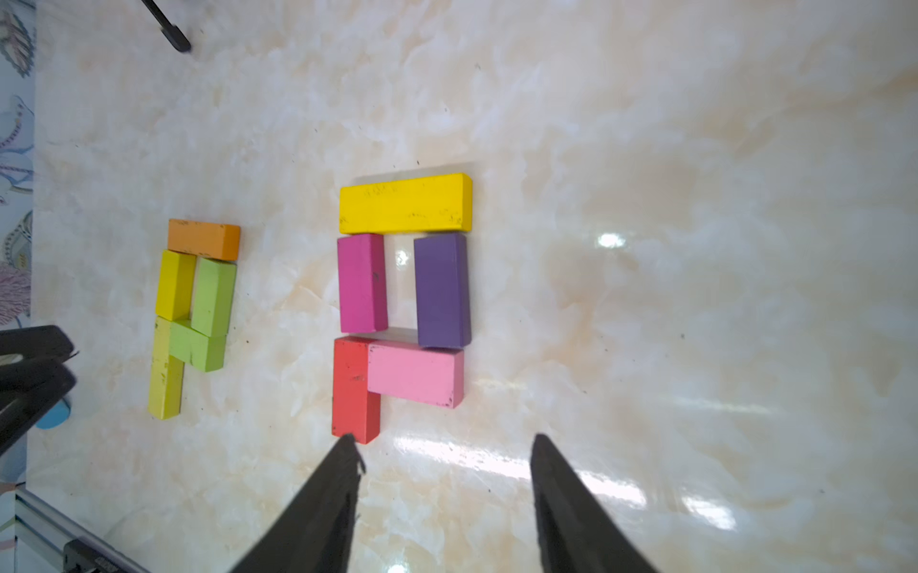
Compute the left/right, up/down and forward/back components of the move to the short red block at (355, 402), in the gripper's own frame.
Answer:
left: 2.5 in, down: 3.0 in, forward: 3.6 in
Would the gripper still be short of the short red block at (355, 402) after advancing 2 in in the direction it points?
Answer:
yes
